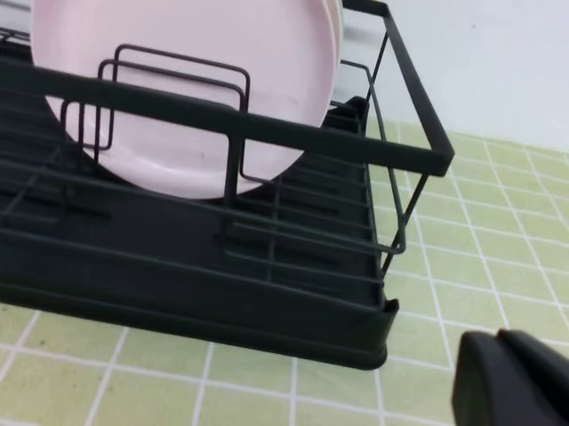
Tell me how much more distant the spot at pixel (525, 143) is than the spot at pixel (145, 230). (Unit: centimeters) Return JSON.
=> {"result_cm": 25.6}
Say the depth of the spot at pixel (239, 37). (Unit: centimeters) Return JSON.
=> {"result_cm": 35.1}
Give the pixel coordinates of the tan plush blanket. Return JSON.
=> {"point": null}
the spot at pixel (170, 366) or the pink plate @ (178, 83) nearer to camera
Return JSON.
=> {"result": "spot at pixel (170, 366)"}
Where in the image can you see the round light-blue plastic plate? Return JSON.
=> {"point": null}
